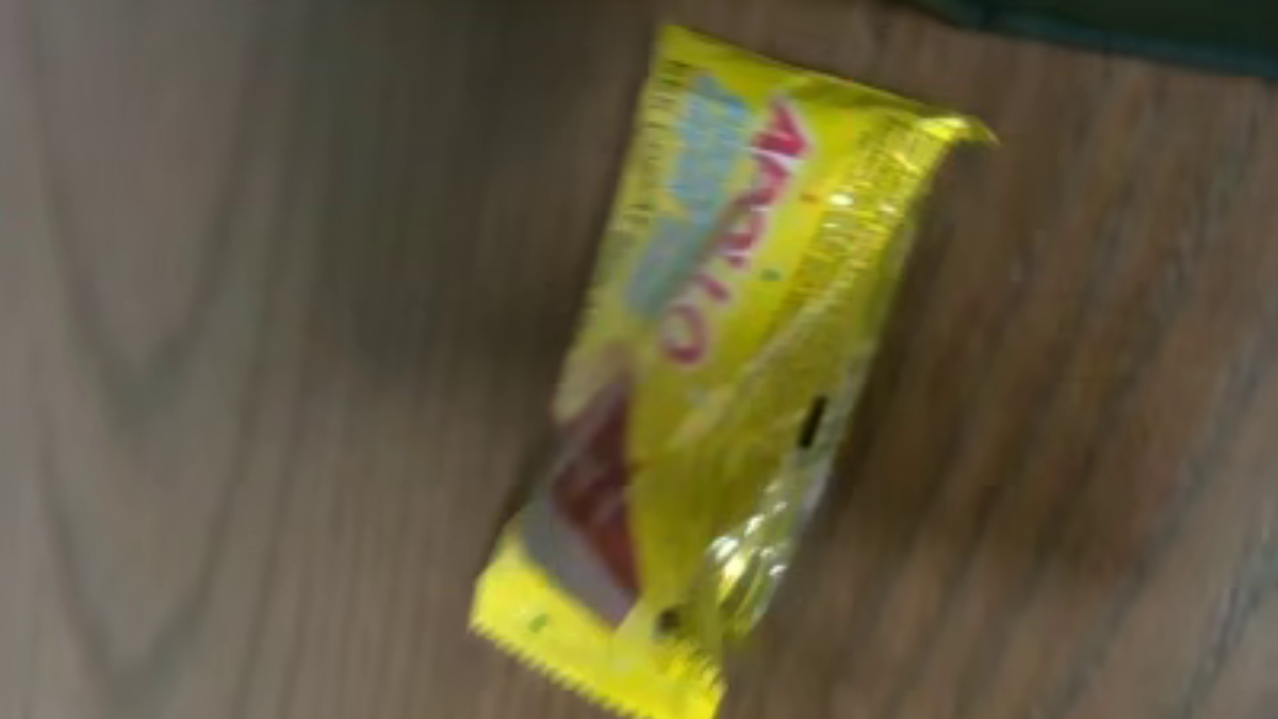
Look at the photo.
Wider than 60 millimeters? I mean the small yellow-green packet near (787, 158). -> nope
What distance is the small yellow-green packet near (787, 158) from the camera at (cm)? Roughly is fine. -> roughly 14 centimeters
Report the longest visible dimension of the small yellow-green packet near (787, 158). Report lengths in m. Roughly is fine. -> roughly 0.11 meters
